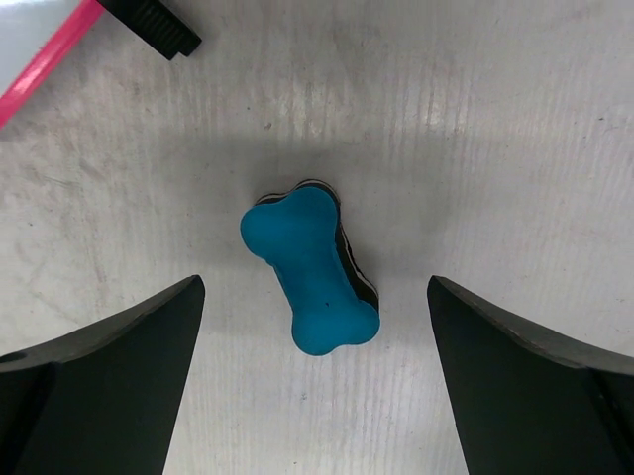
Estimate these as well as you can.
**Question:** What's the forward offset of the blue bone-shaped eraser seen at (309, 272) from the fingertips along the tool axis, in inches? Reply in plain English.
**Answer:** Approx. 0.3 inches.

